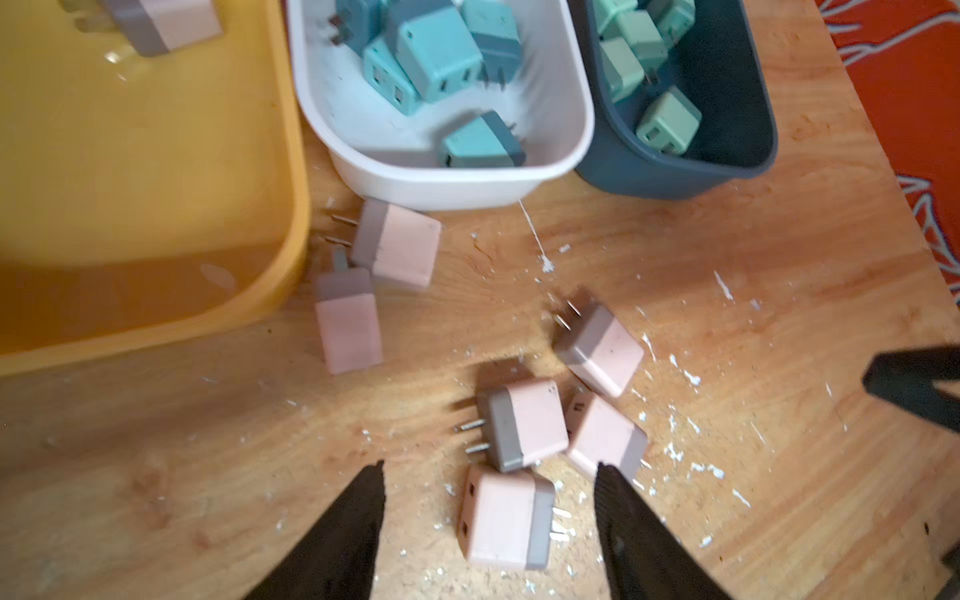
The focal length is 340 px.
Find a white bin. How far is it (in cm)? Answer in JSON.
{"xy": [381, 144], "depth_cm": 22.3}
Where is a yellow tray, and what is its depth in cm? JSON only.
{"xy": [155, 198], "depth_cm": 17.7}
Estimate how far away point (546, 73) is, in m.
0.235
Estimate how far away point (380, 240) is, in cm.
18.5
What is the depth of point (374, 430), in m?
0.189
